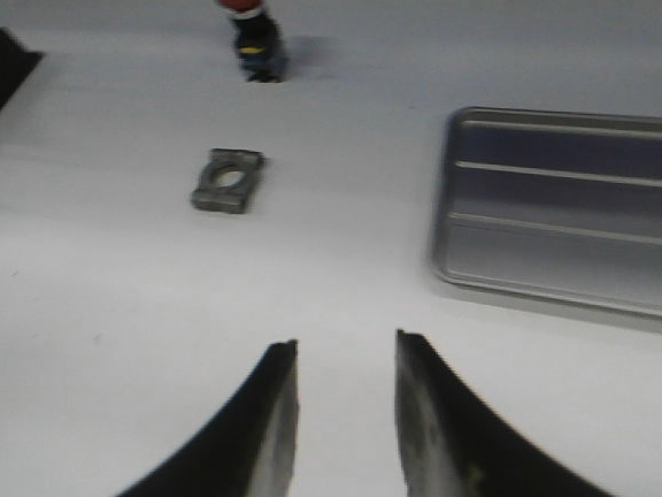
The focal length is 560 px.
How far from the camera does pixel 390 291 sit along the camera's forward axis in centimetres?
34.0

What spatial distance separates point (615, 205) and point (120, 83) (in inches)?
15.76

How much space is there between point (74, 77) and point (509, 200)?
0.388 m

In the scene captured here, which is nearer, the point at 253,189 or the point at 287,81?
the point at 253,189

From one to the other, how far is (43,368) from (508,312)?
0.274 metres

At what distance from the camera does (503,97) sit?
0.412m

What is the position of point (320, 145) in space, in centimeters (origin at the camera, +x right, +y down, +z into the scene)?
(-0.8, -7.6, 41.4)

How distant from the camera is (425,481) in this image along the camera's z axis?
0.318 feet

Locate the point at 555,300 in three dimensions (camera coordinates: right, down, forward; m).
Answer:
(0.127, 0.030, 0.319)

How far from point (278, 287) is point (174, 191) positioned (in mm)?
118

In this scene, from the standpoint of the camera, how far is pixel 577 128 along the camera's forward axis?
380mm

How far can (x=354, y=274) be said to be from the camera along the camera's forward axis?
351mm

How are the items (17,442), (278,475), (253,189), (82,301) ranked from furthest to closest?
(253,189) → (82,301) → (17,442) → (278,475)

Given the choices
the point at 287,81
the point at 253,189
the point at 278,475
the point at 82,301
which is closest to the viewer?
the point at 278,475

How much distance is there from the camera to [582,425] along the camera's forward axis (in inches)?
11.10

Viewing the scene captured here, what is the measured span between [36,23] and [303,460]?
50.6 cm

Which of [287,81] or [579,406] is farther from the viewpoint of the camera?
[287,81]

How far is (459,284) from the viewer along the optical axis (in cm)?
33.6

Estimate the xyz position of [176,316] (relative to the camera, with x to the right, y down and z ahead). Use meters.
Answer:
(-0.095, 0.042, 0.350)

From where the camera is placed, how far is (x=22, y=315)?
367 millimetres

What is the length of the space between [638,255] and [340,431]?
19.6 cm

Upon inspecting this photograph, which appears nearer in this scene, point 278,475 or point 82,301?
point 278,475

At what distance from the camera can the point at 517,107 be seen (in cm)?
40.5
